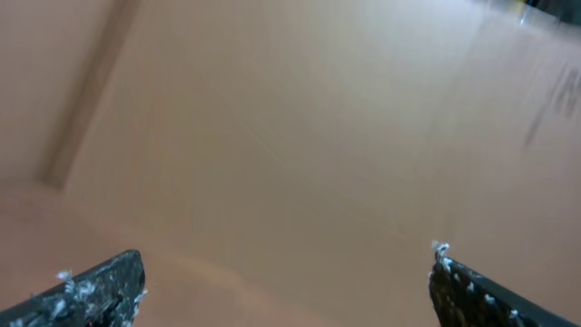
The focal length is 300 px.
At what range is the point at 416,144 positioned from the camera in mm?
620

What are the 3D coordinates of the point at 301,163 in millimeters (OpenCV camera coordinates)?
(20, 0, 634)

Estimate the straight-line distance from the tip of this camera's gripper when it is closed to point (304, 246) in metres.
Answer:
0.564

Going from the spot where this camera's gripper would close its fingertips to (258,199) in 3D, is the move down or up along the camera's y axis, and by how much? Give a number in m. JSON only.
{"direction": "down", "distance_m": 0.043}

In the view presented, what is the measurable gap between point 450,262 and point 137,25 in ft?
2.479

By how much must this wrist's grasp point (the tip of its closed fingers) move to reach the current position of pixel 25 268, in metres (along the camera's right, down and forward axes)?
(-0.372, 0.112, 0.314)

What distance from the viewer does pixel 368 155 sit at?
626 mm

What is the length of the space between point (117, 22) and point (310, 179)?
1.802 feet

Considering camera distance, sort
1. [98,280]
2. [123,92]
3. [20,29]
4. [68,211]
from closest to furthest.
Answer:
[98,280] < [20,29] < [68,211] < [123,92]

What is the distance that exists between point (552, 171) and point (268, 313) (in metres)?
0.647

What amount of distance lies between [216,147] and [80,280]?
588 mm

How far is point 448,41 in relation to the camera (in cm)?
60.7

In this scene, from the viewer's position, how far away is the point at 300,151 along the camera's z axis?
0.633 meters

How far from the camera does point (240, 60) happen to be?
63.3 cm

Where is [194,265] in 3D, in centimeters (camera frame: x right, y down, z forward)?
(-20.0, 20.8, 60.2)

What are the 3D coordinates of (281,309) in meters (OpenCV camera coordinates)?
(-0.021, 0.288, 0.584)

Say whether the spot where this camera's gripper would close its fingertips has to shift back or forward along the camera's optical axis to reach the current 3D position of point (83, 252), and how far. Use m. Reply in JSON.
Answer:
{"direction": "forward", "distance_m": 0.397}

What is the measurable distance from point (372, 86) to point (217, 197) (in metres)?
0.408

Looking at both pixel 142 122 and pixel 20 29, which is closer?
pixel 20 29

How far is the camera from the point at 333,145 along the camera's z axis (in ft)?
2.062

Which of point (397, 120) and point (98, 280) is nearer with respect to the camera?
point (98, 280)

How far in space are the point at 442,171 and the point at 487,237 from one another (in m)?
0.171

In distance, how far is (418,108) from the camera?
0.616 metres

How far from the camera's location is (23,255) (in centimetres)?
42.8

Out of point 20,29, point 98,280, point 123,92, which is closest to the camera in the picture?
point 98,280

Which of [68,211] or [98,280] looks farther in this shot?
[68,211]

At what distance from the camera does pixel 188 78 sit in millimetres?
640
